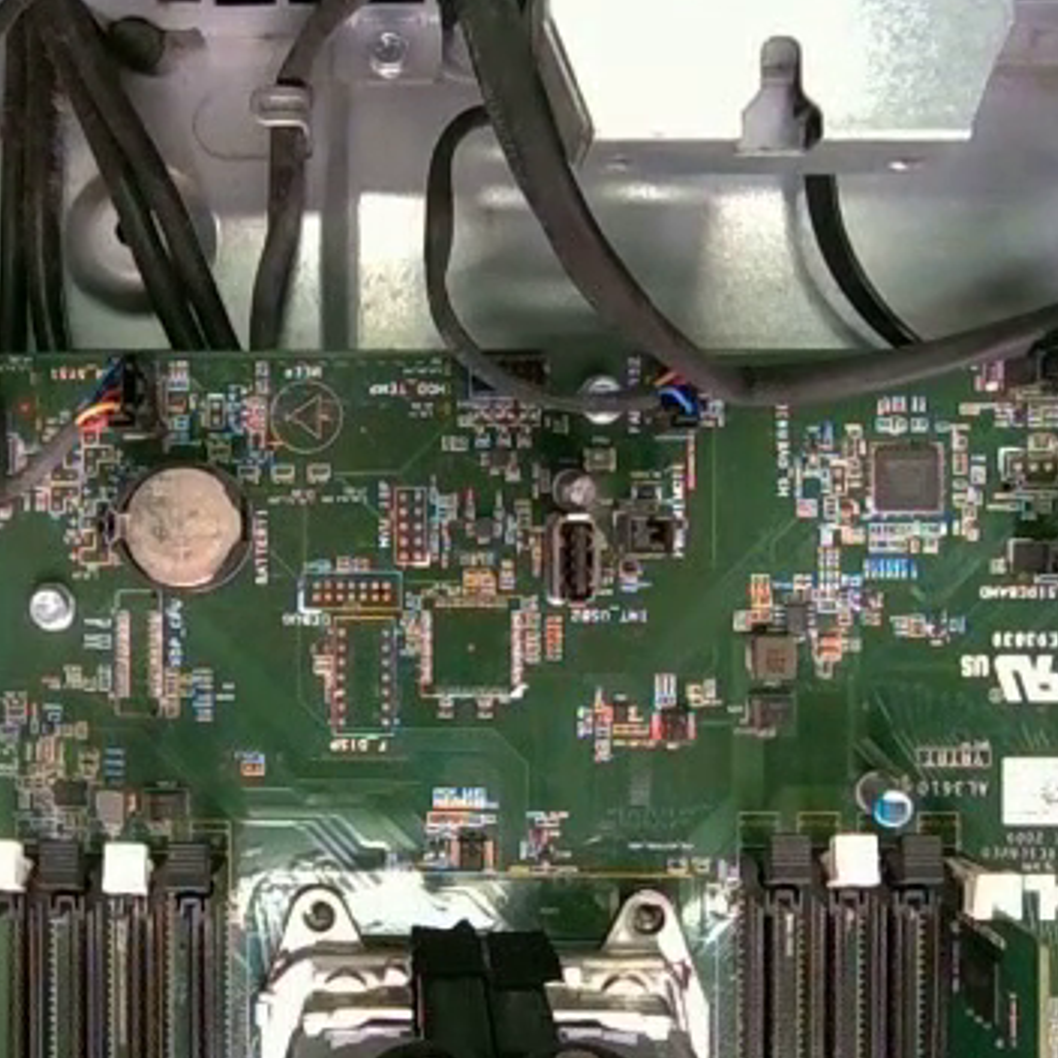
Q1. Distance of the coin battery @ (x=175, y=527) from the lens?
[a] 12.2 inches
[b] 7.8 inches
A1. [b]

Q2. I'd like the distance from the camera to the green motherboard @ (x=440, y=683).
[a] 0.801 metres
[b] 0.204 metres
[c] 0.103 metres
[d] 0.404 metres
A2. [b]

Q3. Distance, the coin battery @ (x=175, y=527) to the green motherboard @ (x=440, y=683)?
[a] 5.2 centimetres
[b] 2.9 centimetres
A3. [a]

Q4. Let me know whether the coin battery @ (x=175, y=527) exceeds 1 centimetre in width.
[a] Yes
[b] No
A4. [a]

